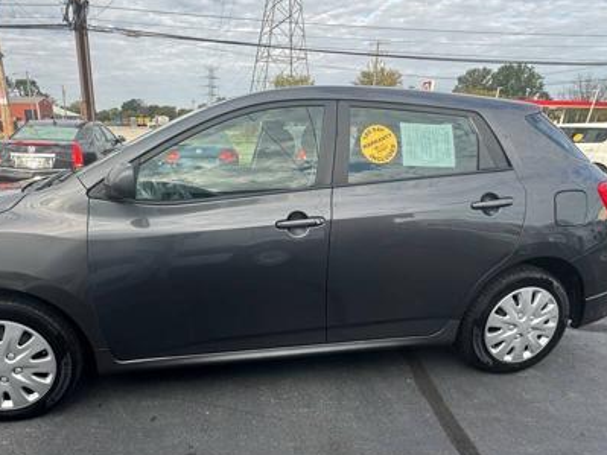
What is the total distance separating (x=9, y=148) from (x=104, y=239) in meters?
6.44

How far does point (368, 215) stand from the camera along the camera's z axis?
246cm

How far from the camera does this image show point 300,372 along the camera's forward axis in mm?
2828

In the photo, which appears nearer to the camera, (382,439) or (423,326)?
(382,439)

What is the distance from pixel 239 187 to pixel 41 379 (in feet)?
4.68

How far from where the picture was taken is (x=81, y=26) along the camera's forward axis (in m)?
15.8

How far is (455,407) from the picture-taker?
2.65 metres

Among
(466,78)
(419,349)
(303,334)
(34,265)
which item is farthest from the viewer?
(466,78)

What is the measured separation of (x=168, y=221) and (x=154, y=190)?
0.19 meters

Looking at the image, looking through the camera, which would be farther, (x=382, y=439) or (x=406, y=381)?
(x=406, y=381)

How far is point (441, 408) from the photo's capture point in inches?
103

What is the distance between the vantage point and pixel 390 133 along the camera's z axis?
2625 mm

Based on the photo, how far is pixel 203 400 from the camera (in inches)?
97.3

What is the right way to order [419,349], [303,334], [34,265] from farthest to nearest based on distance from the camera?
[419,349]
[303,334]
[34,265]

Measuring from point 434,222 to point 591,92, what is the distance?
246 ft

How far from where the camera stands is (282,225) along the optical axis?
2.31 meters

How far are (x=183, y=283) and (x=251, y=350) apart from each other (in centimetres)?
57

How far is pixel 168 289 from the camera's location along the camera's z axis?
221 centimetres

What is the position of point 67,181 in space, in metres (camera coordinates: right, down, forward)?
(-1.23, -0.24, 2.25)

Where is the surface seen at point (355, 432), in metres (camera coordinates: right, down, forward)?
(0.26, 1.05, 2.34)

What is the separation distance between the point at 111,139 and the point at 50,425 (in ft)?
29.2

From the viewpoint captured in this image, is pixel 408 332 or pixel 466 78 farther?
pixel 466 78

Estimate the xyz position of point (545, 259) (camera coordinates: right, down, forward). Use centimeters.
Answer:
(140, 20, 296)
